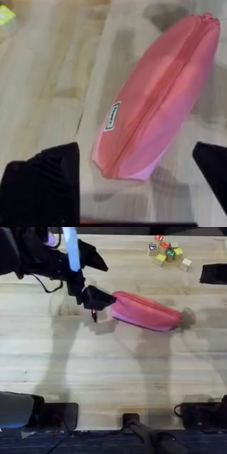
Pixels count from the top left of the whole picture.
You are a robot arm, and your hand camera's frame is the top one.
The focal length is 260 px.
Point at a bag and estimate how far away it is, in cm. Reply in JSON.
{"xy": [158, 93], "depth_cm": 27.5}
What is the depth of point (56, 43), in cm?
40.8
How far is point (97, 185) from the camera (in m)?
0.327
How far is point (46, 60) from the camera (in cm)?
39.7
